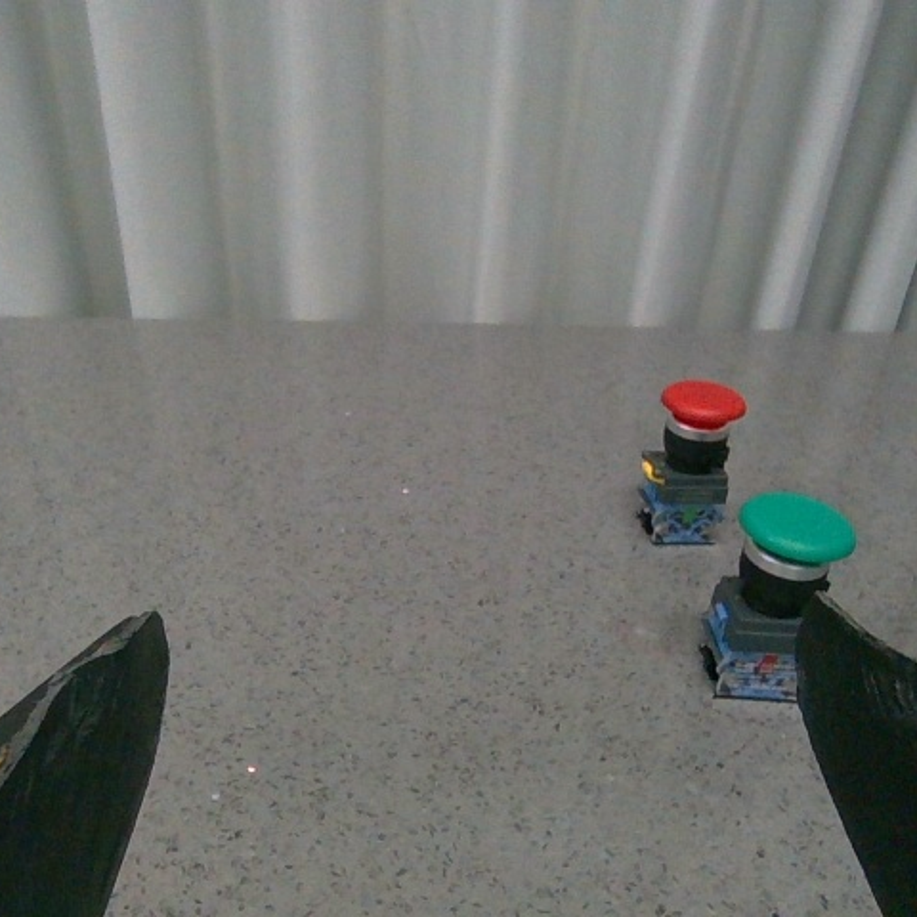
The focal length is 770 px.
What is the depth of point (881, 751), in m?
0.083
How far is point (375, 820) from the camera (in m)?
0.247
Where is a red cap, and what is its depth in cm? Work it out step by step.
Position in the image: (698, 402)
Endpoints: (665, 405), (746, 405)
Span in pixels = 746 - 665 = 81 px
True span ≈ 3.6 cm
Distance = focal length · true span / span in pixels = 770 · 3.6 / 81 = 34.2 cm
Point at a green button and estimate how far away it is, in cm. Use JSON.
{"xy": [791, 526], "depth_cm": 26.6}
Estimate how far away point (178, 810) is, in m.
0.249
